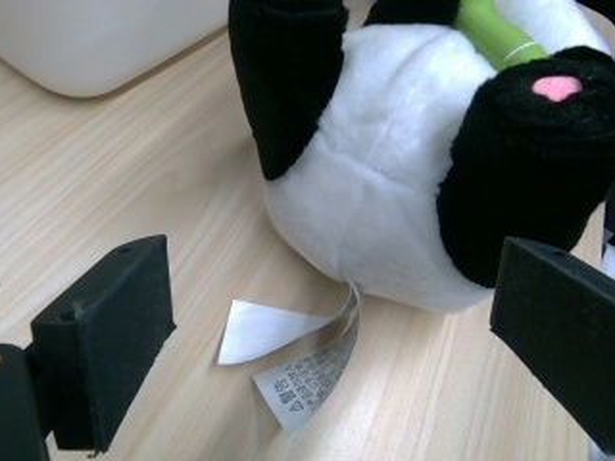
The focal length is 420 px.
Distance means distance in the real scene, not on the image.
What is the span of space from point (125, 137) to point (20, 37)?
70mm

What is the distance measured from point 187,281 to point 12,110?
14.2 centimetres

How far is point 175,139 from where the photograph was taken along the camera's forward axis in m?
0.24

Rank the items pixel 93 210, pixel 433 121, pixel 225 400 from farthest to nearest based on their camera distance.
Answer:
pixel 93 210 > pixel 225 400 > pixel 433 121

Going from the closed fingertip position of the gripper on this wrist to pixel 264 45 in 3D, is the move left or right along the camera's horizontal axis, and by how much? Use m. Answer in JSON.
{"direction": "left", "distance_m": 0.022}

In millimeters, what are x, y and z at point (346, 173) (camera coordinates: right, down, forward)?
(15, -22, 160)

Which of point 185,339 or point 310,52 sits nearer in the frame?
point 310,52

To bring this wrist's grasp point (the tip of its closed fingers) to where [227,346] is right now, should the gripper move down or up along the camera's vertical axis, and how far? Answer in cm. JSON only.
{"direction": "down", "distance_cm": 4.5}

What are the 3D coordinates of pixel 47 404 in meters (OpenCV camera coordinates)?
(-0.040, 0.027, 0.063)

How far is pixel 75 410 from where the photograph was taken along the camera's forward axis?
0.07 m

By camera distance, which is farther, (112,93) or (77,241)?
(112,93)

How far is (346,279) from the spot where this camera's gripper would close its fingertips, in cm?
7.4

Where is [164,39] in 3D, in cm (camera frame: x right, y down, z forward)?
(-8.6, -11.5, 24.7)

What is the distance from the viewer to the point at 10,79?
236 mm

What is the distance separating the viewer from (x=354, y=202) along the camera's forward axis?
162mm

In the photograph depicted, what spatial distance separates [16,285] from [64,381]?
0.15m

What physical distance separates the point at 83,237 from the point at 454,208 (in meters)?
0.17

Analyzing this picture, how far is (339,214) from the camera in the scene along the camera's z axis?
0.546 ft

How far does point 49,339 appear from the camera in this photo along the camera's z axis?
0.06 metres

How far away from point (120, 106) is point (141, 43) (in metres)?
0.04

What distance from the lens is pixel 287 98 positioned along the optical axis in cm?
16.0

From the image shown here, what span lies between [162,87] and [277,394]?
0.645 feet

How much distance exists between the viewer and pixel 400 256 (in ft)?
0.53

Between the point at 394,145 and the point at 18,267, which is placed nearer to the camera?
the point at 394,145

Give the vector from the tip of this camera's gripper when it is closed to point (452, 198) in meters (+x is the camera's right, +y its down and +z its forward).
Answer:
(0.043, -0.018, 0.030)

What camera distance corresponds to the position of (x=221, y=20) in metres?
0.28

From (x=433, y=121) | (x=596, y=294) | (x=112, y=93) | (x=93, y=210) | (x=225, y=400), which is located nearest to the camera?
(x=596, y=294)
